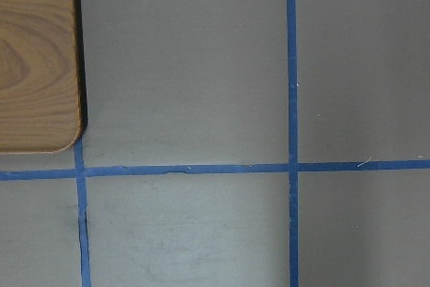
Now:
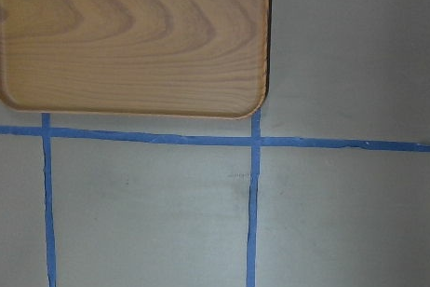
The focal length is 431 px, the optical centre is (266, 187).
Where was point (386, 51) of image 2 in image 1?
[197, 80]
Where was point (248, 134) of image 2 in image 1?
[72, 166]
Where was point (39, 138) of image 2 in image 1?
out of view
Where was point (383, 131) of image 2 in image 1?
[203, 156]
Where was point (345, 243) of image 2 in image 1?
[179, 267]
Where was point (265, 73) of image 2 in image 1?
[79, 106]
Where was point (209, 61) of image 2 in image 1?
[26, 97]
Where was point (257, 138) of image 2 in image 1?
[81, 169]
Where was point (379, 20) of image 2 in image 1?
[187, 52]
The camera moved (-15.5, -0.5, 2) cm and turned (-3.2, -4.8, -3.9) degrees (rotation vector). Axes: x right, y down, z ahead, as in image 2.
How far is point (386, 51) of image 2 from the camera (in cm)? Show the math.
Match in image 1: (197, 80)
Lens distortion: small
Without the rotation = (197, 80) rotated by (3.2, 4.8, 3.9) degrees = (241, 52)
Parallax in x = 241 - 386 = -145 px
Pixels from centre = 241 - 266 = -25 px
Depth = (focal length × move right - pixels from centre × move ahead) / parallax = (431 × (-15.5) - (-25) × 2) / (-145) = (-6680.5 - (-50)) / (-145) = -6630.5 / (-145) = 45.7 cm
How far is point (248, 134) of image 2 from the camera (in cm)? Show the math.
Match in image 1: (72, 166)
Lens distortion: small
Without the rotation = (72, 166) rotated by (3.2, 4.8, 3.9) degrees = (116, 131)
Parallax in x = 116 - 248 = -132 px
Pixels from centre = 116 - 266 = -150 px
Depth = (focal length × move right - pixels from centre × move ahead) / parallax = (431 × (-15.5) - (-150) × 2) / (-132) = (-6680.5 - (-300)) / (-132) = -6380.5 / (-132) = 48.3 cm
